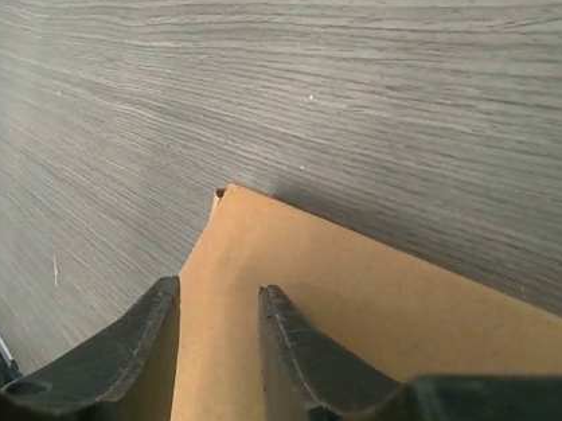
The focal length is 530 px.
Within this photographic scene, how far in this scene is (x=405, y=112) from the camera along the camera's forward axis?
0.554 feet

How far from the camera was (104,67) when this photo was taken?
1.030 feet

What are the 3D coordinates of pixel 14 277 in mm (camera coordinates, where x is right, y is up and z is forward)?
(-218, -55, 408)

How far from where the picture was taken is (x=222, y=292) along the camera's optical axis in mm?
170

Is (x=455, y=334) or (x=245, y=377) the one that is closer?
(x=455, y=334)

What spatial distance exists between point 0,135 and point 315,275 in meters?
0.405

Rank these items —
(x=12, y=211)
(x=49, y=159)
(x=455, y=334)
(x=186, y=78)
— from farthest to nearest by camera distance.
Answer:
(x=12, y=211), (x=49, y=159), (x=186, y=78), (x=455, y=334)

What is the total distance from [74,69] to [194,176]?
0.162 metres

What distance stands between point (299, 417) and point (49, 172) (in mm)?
350

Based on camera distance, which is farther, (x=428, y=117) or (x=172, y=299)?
(x=428, y=117)

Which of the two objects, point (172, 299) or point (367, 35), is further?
point (367, 35)

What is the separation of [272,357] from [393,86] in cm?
10.5

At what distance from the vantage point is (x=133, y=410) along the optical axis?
0.074 metres

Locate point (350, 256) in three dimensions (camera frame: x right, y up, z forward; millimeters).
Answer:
(19, -13, 149)

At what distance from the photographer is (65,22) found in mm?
361

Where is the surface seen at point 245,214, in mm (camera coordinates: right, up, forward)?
(-12, -1, 178)

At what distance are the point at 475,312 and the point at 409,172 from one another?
55 millimetres

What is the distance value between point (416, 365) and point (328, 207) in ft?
0.239

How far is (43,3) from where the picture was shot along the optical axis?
0.393 metres

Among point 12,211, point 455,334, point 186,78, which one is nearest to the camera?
point 455,334

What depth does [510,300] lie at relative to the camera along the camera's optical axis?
0.122m

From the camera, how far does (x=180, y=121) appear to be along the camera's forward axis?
10.00 inches

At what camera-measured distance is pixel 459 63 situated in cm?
15.8
